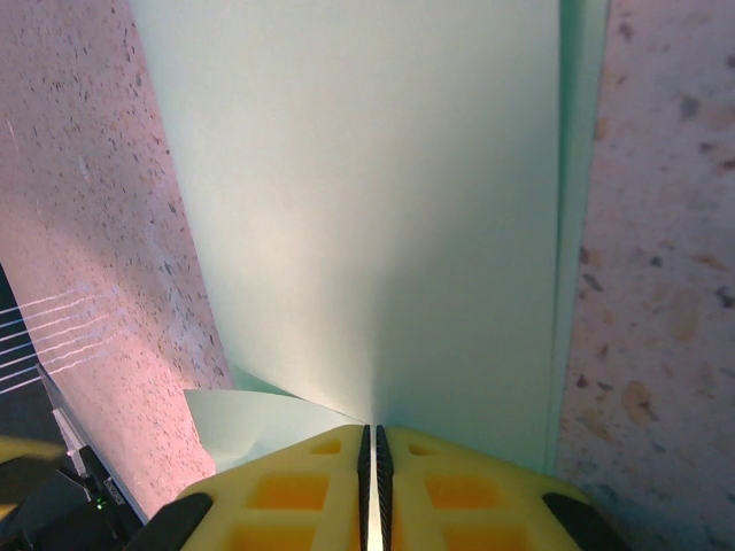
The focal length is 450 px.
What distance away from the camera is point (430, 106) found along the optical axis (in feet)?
0.202

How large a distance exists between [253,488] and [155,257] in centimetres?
11.4

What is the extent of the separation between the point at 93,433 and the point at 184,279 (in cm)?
39.4

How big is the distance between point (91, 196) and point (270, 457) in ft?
0.538

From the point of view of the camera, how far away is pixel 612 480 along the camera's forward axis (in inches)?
2.36

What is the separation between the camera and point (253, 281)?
111mm

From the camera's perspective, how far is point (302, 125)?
8.1 centimetres

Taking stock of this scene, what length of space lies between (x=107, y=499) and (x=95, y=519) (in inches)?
0.70

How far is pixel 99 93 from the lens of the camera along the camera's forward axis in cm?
14.4

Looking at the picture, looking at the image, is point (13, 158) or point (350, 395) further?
point (13, 158)

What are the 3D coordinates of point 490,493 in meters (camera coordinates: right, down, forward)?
(0.018, 0.032, 0.067)

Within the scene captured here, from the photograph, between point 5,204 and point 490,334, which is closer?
point 490,334

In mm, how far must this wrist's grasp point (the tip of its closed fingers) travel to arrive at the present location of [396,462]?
22

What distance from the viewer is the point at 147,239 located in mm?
156

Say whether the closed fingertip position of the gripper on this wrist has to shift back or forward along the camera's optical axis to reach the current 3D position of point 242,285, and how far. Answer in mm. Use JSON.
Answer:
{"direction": "forward", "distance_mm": 22}

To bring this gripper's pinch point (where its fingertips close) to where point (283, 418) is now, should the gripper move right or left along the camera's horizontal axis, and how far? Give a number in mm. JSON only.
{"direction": "left", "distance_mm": 24}

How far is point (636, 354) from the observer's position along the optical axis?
2.07 inches

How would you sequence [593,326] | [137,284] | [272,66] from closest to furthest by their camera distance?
[593,326] < [272,66] < [137,284]

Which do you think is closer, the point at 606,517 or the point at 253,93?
the point at 606,517

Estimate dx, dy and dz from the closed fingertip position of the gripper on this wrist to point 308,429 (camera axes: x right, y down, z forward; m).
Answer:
(-0.017, 0.003, 0.021)

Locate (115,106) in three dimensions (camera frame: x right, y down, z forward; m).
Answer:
(-0.079, -0.054, 0.138)

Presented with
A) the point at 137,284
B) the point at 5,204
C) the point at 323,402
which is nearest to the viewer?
the point at 323,402

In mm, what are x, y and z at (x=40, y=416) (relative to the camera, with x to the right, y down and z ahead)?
(-486, 201, 658)

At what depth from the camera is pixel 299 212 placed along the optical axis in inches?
3.52

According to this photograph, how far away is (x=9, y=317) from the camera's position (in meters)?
0.602

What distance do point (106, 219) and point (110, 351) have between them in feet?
0.355
